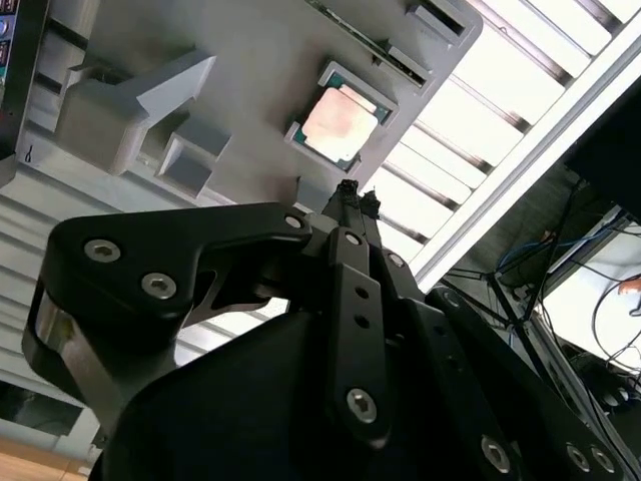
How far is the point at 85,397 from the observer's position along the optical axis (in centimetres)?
7.0

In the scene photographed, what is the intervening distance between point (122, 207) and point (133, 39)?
139 millimetres

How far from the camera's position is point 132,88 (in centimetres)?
16.9

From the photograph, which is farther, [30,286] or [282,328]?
[30,286]

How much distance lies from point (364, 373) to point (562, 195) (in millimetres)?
1424

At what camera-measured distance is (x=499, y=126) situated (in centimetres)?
29.7

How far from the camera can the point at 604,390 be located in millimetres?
1611

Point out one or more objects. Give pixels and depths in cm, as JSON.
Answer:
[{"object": "cpu", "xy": [342, 122], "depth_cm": 27.6}]

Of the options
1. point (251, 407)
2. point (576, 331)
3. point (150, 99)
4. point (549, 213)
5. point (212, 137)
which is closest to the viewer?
point (251, 407)

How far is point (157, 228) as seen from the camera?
3.39 inches

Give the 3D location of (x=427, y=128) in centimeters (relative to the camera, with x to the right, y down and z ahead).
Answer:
(8.2, -8.3, 29.9)

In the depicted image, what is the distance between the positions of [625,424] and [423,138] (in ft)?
6.82

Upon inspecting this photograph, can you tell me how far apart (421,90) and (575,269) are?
123.1 centimetres

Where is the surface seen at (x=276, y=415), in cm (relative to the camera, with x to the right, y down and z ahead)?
(-0.7, 2.9, 6.4)

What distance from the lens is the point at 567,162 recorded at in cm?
117.6

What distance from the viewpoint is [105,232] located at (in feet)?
0.26

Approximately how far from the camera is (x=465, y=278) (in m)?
1.32

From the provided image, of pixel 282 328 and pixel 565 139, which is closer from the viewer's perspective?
pixel 282 328
